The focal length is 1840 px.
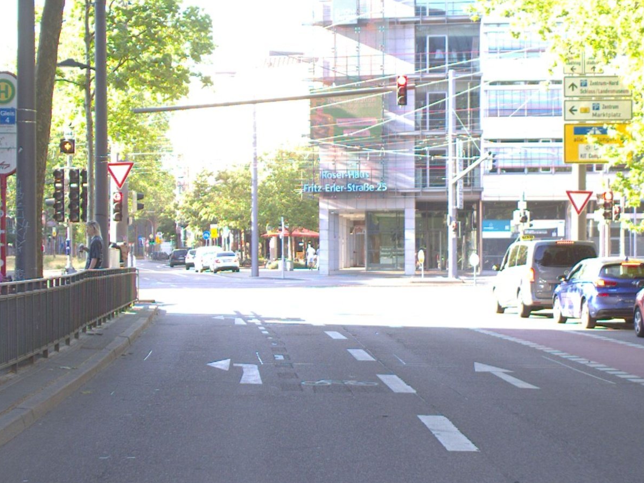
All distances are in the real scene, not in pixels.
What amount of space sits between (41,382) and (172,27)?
68.9 ft

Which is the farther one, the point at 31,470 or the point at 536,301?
the point at 536,301

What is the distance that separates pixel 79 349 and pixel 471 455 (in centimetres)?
1171

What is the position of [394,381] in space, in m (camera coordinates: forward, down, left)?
(21.74, 1.64, -0.85)

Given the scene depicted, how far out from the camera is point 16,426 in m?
14.4

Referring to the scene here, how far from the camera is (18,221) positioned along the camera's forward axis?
24.5 m

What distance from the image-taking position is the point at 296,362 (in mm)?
25586

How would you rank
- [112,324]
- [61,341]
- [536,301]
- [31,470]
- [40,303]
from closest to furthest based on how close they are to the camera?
[31,470]
[40,303]
[61,341]
[112,324]
[536,301]

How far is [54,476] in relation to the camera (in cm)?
1226

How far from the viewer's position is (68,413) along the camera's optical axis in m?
16.7

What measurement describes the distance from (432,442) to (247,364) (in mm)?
9990

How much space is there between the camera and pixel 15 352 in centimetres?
1845

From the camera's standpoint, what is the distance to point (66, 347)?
74.8 feet

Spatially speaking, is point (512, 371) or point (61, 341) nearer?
point (61, 341)

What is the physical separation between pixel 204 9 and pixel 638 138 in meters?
19.7

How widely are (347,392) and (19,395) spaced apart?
14.5 feet

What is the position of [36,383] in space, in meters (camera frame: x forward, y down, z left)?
(18.66, 1.43, 2.90)

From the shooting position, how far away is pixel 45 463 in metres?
13.0

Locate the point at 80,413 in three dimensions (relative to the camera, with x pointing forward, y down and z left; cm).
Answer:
(1674, 155, 220)

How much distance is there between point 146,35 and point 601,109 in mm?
19442

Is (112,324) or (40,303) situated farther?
(112,324)

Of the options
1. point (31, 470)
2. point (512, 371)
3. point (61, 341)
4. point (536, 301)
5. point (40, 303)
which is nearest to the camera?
point (31, 470)

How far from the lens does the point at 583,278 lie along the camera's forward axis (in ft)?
132
